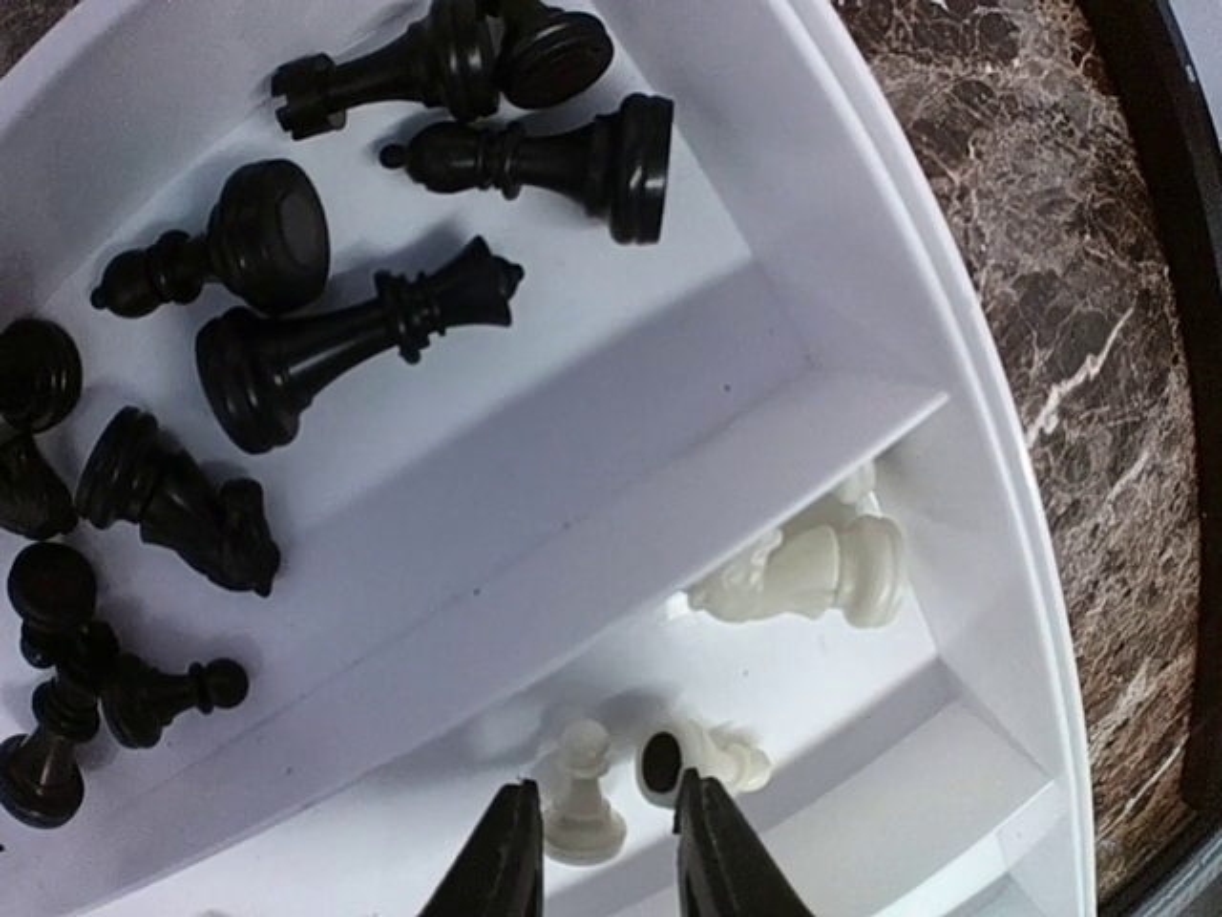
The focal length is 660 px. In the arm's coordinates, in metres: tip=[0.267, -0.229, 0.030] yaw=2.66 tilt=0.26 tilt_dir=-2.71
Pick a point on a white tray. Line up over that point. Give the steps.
White tray: pixel (493, 511)
Going straight down, the gripper lands at: (606, 793)
Offset right in the picture ≈ -0.014 m
Offset up in the picture ≈ 0.047 m
Picture right, in the arm's axes = (cos(yaw), sin(yaw)) = (cos(2.66), sin(2.66)) = (-0.886, 0.463)
Picture up, in the arm's axes = (-sin(yaw), cos(yaw)) = (-0.463, -0.886)
Move = offset right × picture right + offset up × picture up = -0.014 × (-0.886, 0.463) + 0.047 × (-0.463, -0.886) = (-0.009, -0.048) m
Target = tip + move = (0.267, -0.229) + (-0.009, -0.048) = (0.258, -0.277) m
Length of the move = √((-0.009)² + (-0.048)²) = 0.049 m
Lined up to begin with (within 0.02 m)? 0.049 ≥ 0.02, so no
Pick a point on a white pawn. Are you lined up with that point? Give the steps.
White pawn: pixel (583, 830)
Going straight down, the gripper lands at: (606, 793)
Offset right in the picture ≈ -0.005 m
Offset up in the picture ≈ -0.006 m
Picture right, in the arm's axes = (cos(yaw), sin(yaw)) = (cos(2.66), sin(2.66)) = (-0.886, 0.463)
Picture up, in the arm's axes = (-sin(yaw), cos(yaw)) = (-0.463, -0.886)
Move = offset right × picture right + offset up × picture up = -0.005 × (-0.886, 0.463) + (-0.006) × (-0.463, -0.886) = (0.007, 0.003) m
Target = tip + move = (0.267, -0.229) + (0.007, 0.003) = (0.274, -0.226) m
Length of the move = √(0.007² + 0.003²) = 0.008 m
Lined up (within 0.02 m)? 0.008 < 0.02, so yes
